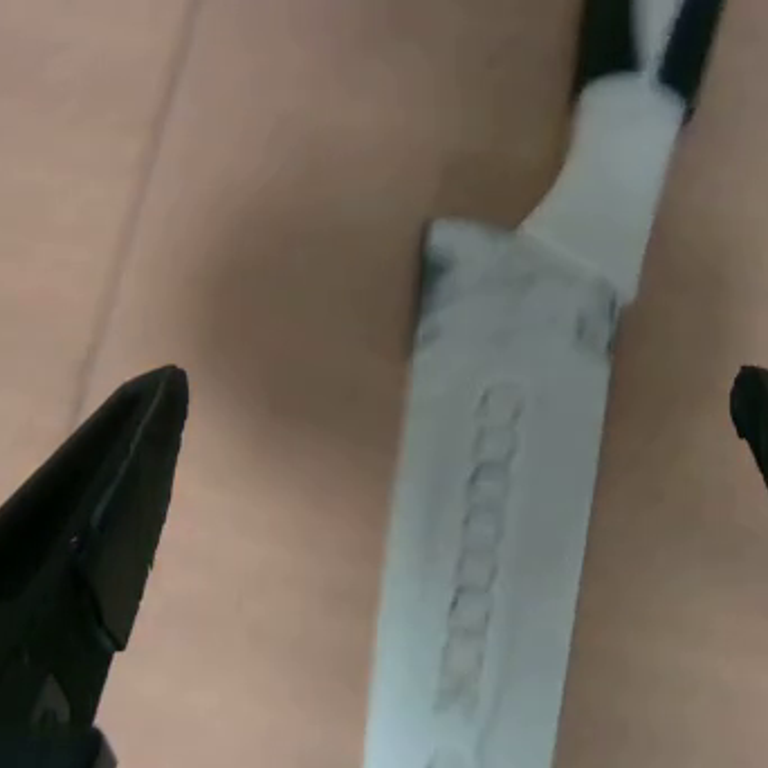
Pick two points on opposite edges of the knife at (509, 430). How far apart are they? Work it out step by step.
Physical span ≈ 4.9 cm
Edge pixels: (405, 410), (599, 448)
Apparent span = √((599 - 405)² + (448 - 410)²) = 198 px
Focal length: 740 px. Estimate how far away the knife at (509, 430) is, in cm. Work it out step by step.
Depth = focal length × physical span / apparent span = 740 × 4.9 / 198 = 18.3 cm
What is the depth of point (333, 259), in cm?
20.2
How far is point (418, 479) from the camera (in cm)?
18.5
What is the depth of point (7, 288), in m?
0.199
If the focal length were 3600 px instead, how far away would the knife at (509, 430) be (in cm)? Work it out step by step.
Depth = focal length × physical span / apparent span = 3600 × 4.9 / 198 = 89.1 cm
